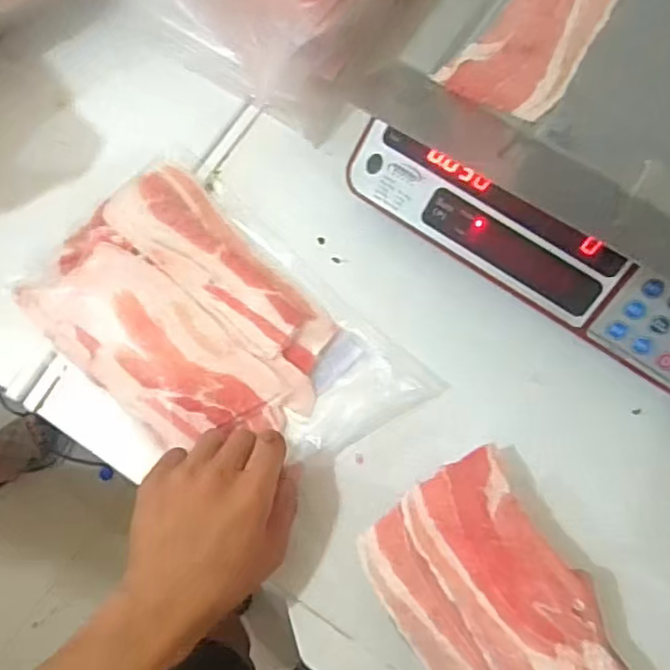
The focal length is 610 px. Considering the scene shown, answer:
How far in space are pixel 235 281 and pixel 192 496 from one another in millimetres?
174

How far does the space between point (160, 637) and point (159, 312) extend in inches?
8.80

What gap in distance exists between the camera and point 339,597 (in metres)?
0.439

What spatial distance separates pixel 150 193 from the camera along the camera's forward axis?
488 mm

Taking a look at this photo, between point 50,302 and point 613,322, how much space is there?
415 mm

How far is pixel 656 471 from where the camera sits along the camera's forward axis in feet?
1.491

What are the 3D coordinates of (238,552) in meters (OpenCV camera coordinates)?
(-0.059, 0.134, 0.367)

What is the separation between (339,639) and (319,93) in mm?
424

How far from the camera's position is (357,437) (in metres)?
0.456

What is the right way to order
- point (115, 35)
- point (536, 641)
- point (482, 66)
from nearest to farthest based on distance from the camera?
point (536, 641), point (482, 66), point (115, 35)

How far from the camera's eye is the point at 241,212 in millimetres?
500

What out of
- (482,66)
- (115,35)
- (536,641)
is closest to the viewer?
(536,641)

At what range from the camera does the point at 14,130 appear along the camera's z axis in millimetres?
526

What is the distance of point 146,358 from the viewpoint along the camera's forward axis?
0.449m

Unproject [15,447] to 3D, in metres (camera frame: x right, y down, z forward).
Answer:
(-0.749, 0.263, 1.390)

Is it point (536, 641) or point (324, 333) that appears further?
point (324, 333)

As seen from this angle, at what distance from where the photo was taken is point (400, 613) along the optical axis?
0.384m

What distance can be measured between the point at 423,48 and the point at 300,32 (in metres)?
0.111

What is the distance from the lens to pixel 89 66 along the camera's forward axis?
526 mm

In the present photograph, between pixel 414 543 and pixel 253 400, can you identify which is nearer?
pixel 414 543

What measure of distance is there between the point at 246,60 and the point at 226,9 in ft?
0.137

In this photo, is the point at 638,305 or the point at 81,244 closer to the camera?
the point at 638,305

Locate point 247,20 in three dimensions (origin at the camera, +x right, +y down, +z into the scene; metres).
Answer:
(-0.070, -0.249, 0.488)
